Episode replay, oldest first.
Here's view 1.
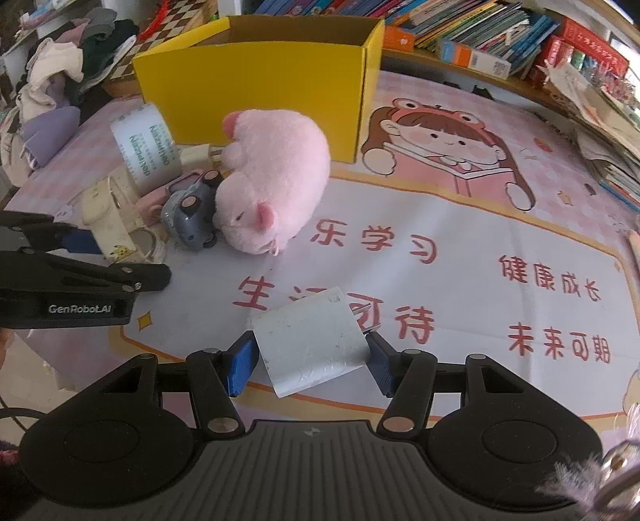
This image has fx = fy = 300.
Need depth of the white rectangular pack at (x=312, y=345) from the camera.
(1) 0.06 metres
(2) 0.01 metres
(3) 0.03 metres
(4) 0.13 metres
(4) 0.13 metres
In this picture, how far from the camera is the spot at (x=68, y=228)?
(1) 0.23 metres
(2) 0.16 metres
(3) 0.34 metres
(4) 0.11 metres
(2) 0.16 metres
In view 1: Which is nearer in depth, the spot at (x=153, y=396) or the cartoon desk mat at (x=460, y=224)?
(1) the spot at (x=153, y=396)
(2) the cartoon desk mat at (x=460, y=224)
(1) the spot at (x=153, y=396)
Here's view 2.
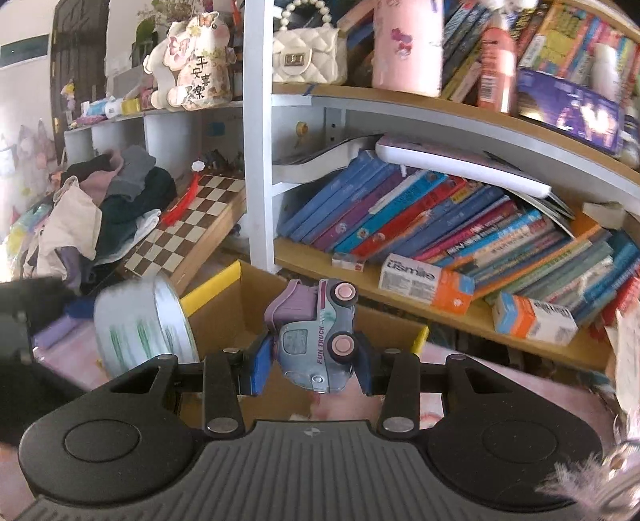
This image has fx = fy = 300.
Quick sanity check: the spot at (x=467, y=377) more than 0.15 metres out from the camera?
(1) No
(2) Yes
(1) No
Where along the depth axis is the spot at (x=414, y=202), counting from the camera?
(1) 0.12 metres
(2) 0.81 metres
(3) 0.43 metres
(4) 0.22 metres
(3) 0.43 metres
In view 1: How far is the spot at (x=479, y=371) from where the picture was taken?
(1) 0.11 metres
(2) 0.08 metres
(2) 0.08 metres
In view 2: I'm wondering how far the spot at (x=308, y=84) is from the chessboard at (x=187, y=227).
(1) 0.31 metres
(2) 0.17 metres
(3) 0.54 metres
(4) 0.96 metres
(1) 0.31 metres
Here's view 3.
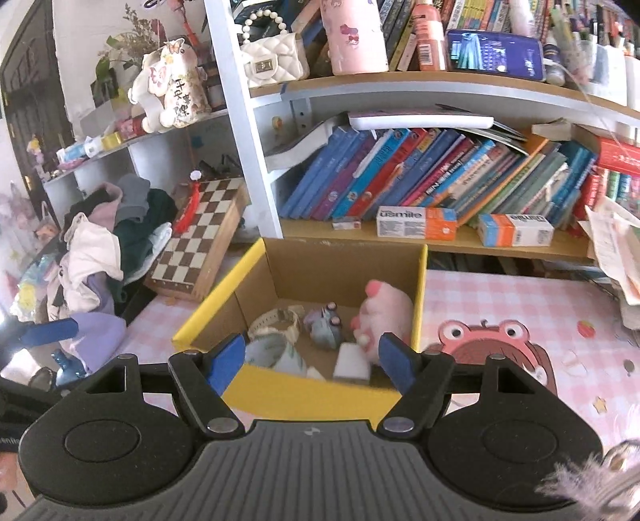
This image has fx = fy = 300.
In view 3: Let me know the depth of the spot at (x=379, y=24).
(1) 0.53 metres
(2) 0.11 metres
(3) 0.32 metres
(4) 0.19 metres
(3) 0.32 metres
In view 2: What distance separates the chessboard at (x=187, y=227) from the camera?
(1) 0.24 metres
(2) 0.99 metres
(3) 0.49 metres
(3) 0.49 metres
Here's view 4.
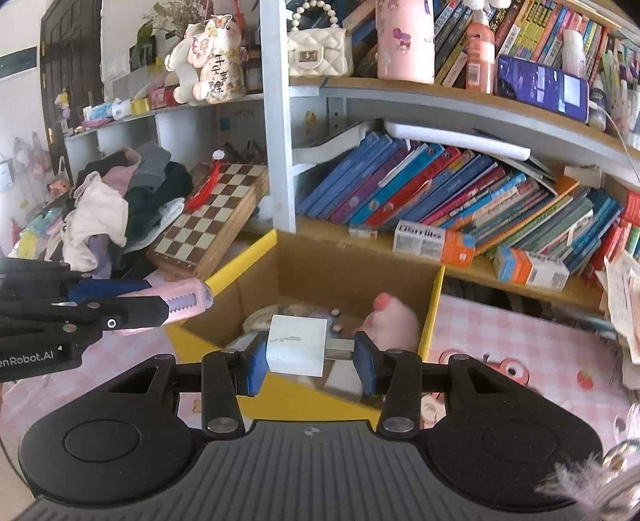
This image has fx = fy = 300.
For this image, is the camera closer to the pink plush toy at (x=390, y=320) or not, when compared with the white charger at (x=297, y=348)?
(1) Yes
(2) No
(2) No
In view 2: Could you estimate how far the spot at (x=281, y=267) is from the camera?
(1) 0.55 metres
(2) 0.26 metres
(1) 0.55 metres
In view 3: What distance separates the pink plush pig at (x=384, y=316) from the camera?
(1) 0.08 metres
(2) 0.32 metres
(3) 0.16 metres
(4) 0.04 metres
(2) 0.32 metres
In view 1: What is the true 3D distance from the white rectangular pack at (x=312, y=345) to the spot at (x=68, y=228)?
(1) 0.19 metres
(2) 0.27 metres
(1) 0.19 metres
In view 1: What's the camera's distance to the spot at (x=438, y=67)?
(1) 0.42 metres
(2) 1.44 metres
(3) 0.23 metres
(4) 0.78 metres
(1) 0.42 metres
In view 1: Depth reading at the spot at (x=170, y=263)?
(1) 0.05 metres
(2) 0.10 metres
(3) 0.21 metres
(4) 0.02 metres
(3) 0.21 metres
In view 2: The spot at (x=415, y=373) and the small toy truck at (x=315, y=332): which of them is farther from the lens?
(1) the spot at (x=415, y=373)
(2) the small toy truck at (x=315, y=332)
(2) the small toy truck at (x=315, y=332)
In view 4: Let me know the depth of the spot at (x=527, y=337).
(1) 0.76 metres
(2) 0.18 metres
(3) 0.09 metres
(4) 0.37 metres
(4) 0.37 metres
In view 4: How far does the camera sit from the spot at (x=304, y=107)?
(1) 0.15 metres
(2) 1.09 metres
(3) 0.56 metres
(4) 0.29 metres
(3) 0.56 metres
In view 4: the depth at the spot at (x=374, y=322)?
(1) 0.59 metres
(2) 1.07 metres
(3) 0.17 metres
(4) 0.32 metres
(4) 0.32 metres
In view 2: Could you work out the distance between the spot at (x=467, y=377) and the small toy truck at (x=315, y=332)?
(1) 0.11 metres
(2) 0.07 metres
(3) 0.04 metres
(2) 0.07 metres
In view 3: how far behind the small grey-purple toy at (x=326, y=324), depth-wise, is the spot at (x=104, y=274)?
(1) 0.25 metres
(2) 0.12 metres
(2) 0.12 metres
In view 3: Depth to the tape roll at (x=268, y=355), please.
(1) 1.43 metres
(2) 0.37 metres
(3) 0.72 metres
(2) 0.37 metres
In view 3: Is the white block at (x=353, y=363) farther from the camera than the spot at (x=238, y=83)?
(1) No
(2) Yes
(1) No
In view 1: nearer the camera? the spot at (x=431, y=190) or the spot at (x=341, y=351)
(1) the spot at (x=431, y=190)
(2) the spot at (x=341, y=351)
(2) the spot at (x=341, y=351)
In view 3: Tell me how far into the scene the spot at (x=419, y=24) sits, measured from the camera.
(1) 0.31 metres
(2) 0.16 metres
(1) 0.31 metres
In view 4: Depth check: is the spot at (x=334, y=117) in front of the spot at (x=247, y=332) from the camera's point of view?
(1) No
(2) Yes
(1) No
